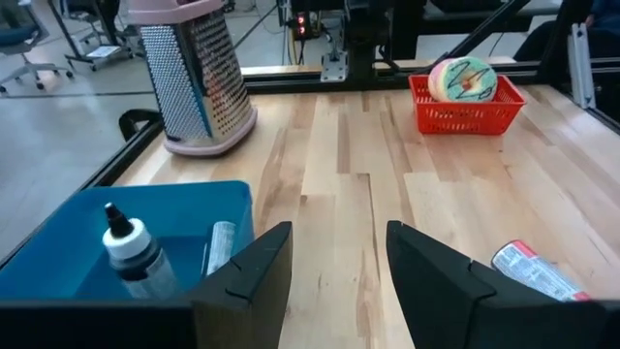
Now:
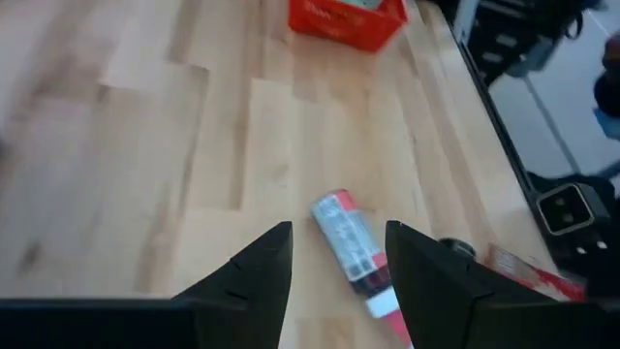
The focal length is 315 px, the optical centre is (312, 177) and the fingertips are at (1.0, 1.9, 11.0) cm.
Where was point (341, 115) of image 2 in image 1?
[489, 187]
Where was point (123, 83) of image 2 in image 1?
[314, 192]
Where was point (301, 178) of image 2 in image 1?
[470, 240]
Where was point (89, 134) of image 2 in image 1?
[301, 227]
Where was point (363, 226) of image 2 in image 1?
[552, 268]
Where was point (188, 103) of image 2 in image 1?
[361, 198]
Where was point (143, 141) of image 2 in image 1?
[337, 227]
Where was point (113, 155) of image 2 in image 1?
[320, 239]
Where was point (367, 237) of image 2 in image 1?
[561, 278]
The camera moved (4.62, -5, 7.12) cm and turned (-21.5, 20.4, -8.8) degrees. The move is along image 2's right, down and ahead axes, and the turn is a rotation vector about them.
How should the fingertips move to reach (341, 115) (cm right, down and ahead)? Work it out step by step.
Match in image 1: (489, 187)
Lens distortion: small
With the camera's turn undone = (489, 187) rotated by (21.5, -20.4, 8.8) degrees = (371, 87)
Disparity in x = 371 - 341 = 30 px
Pixels from centre = 371 - 312 = 59 px
Depth = (focal length · move right - pixels from centre · move ahead) / disparity = (315 · 4.62 - 59 · 7.12) / 30 = (1455.3 - 420.08) / 30 = 1035.22 / 30 = 34.5 cm
Right of the camera = (x - centre x) · depth / focal length = (341 - 312) · 34.5 / 315 = 3.2 cm
Down from the camera = (y - centre y) · depth / focal length = (115 - 177) · 34.5 / 315 = -6.8 cm
From the fingertips = (right, down, depth) - fingertips = (3.2, -6.8, 34.5) - (1.0, 1.9, 11.0) = (2.2, -8.7, 23.5) cm
Is that point where the fingertips would close? no
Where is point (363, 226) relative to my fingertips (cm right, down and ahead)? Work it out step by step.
Match in image 1: (552, 268)
Lens distortion: small
With the camera's turn undone = (552, 268) rotated by (21.5, -20.4, 8.8) degrees = (397, 163)
Disparity in y = 163 - 226 = -63 px
Pixels from centre = 163 - 177 = -14 px
Depth = (focal length · move down - pixels from centre · move ahead) / disparity = (315 · (-5) - (-14) · 7.12) / (-63) = (-1575 - (-99.68)) / (-63) = -1475.32 / (-63) = 23.4 cm
Right of the camera = (x - centre x) · depth / focal length = (363 - 312) · 23.4 / 315 = 3.8 cm
Down from the camera = (y - centre y) · depth / focal length = (226 - 177) · 23.4 / 315 = 3.6 cm
From the fingertips = (right, down, depth) - fingertips = (3.8, 3.6, 23.4) - (1.0, 1.9, 11.0) = (2.8, 1.7, 12.4) cm
Is that point where the fingertips would close? no
